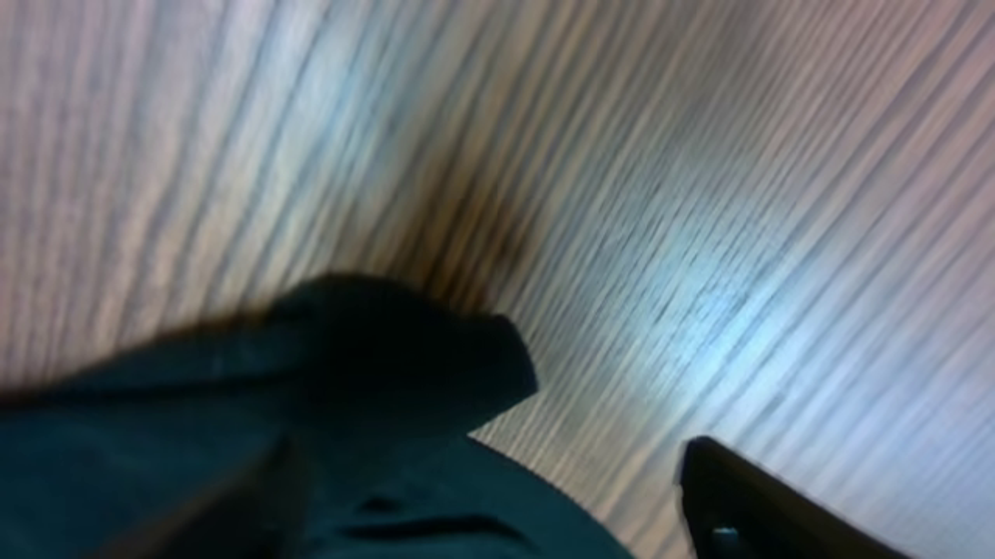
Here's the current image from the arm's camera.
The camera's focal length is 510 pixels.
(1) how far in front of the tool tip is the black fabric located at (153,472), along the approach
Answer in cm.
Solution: 3.9 cm.
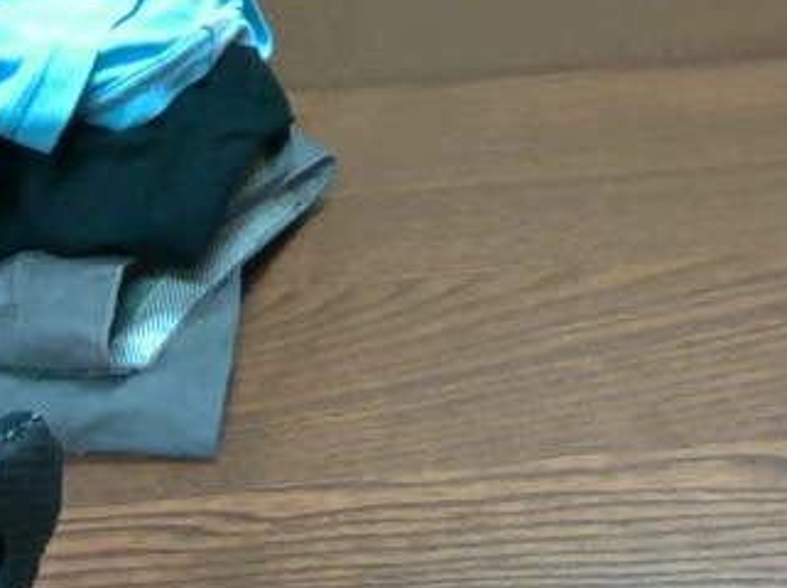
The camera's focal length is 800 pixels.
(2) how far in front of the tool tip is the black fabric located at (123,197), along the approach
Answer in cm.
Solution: 21.2 cm.
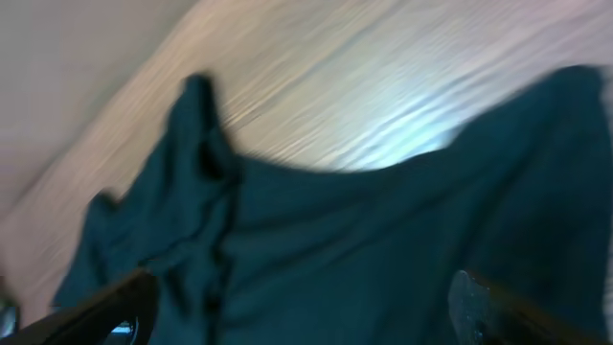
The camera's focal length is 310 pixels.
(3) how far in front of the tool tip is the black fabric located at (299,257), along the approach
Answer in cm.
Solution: 16.0 cm.
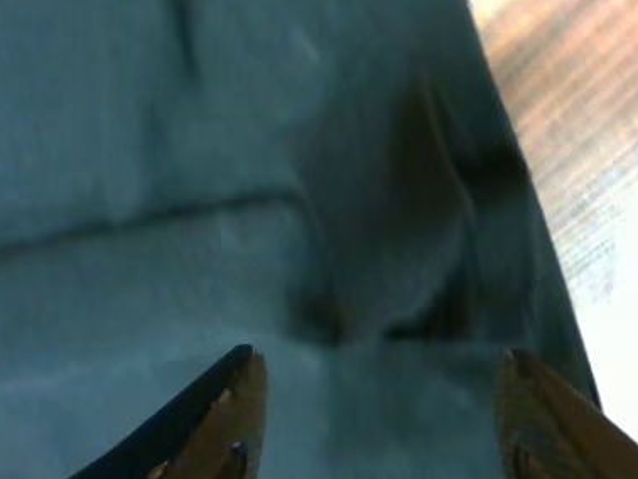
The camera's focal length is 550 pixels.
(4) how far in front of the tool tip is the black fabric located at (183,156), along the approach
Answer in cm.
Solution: 6.3 cm.
